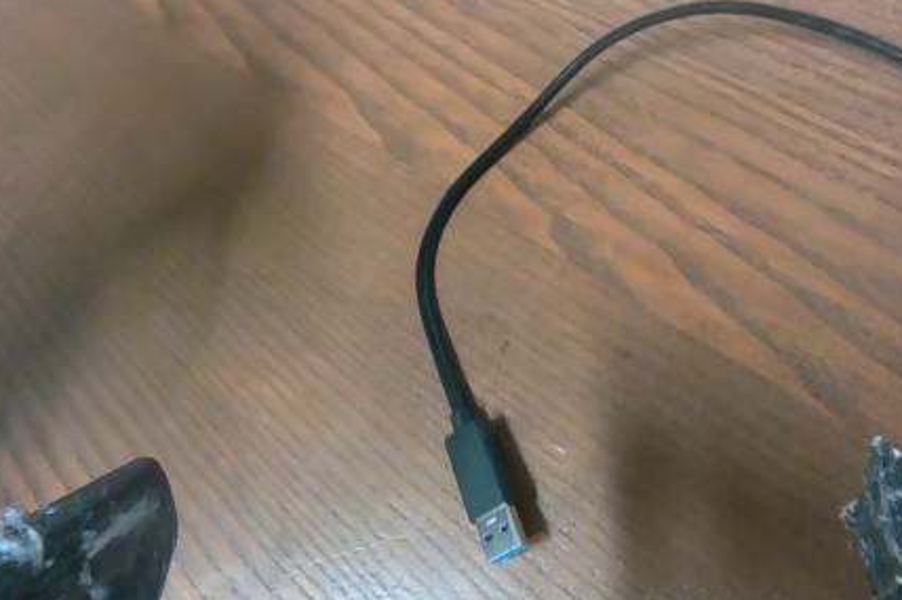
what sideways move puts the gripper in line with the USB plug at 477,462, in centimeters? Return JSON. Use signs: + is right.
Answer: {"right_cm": -0.7}
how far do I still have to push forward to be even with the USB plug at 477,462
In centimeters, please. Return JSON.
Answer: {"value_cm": 8.6}
